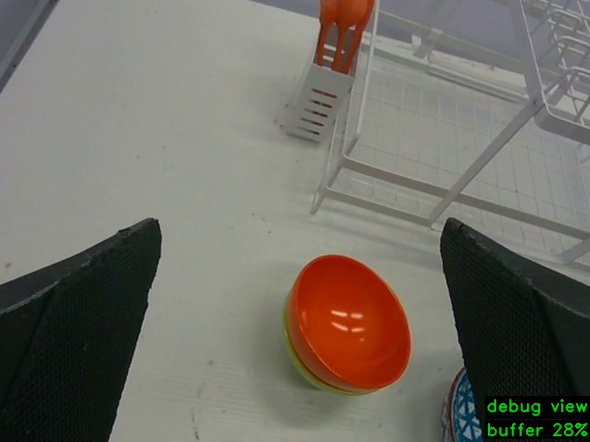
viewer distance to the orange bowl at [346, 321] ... 40 cm
